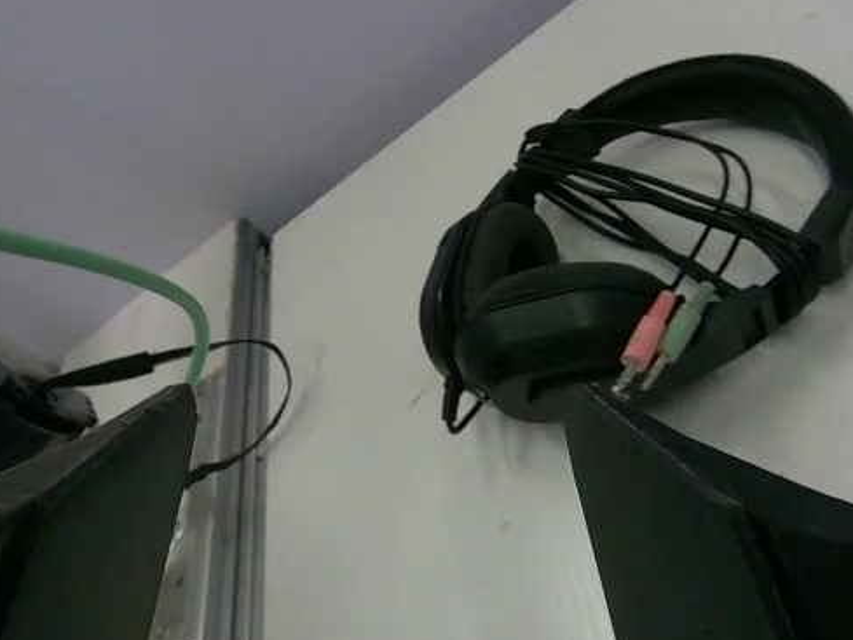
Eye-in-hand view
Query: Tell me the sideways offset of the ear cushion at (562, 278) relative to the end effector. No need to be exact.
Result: right 7 cm
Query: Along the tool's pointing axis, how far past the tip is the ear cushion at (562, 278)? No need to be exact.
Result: 9 cm
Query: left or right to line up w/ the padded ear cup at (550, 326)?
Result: right
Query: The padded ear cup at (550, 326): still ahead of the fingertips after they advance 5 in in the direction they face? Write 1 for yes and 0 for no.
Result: 0
